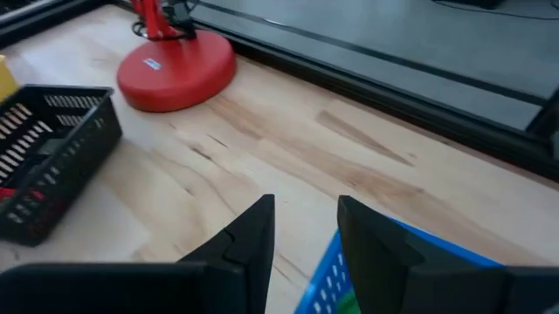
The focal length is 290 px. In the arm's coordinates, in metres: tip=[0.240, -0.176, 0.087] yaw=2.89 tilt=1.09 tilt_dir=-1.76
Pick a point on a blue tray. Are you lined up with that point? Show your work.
Blue tray: pixel (328, 287)
Where the gripper would land if lowered vertically: (312, 258)
Gap right in the image ≈ 0.006 m
Gap up in the image ≈ -0.013 m
Image right, in the arm's axes = (cos(yaw), sin(yaw)) = (cos(2.89), sin(2.89)) = (-0.969, 0.249)
Image up, in the arm's axes = (-sin(yaw), cos(yaw)) = (-0.249, -0.969)
Move = gap right × image right + gap up × image up = 0.006 × (-0.969, 0.249) + (-0.013) × (-0.249, -0.969) = (-0.003, 0.014) m
New position = tip + move = (0.240, -0.176) + (-0.003, 0.014) = (0.237, -0.162) m
Length of the move = √((-0.003)² + 0.014²) = 0.014 m
Lined up (within 0.02 m)? 0.014 < 0.02, so yes
